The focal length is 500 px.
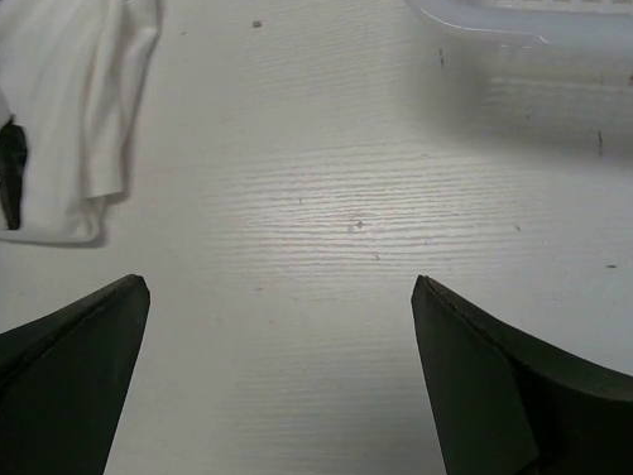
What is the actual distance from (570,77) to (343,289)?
18.0 centimetres

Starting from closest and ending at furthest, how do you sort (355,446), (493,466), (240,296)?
(493,466) → (355,446) → (240,296)

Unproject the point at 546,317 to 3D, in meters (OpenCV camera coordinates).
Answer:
(0.126, 0.044, 0.275)

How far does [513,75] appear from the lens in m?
0.29

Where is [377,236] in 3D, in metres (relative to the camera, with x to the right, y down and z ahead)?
(0.036, 0.000, 0.300)

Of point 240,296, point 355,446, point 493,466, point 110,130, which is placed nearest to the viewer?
point 493,466

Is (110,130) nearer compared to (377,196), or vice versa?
(377,196)

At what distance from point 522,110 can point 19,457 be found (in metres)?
0.29

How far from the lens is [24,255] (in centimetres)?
35.1

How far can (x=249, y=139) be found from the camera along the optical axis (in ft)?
1.07

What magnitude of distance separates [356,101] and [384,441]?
0.20m

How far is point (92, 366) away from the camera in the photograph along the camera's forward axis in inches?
4.34

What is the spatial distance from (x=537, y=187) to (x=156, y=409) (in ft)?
0.89

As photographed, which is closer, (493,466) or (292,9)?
(493,466)

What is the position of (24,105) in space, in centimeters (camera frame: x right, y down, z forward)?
(-21.0, -9.5, 34.6)

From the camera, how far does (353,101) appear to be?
315 mm

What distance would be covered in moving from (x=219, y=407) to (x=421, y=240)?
16.1 cm

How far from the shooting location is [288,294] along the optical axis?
0.31 metres

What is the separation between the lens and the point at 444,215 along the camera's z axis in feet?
0.96

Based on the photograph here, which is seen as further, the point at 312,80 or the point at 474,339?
the point at 312,80

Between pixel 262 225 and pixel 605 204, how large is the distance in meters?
0.20

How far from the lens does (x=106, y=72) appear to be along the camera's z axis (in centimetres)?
34.7

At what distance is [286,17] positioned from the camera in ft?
1.09
